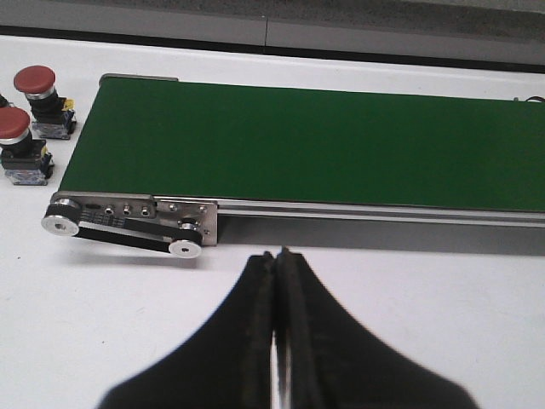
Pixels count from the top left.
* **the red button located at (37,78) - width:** 37 mm
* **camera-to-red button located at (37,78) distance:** 410 mm
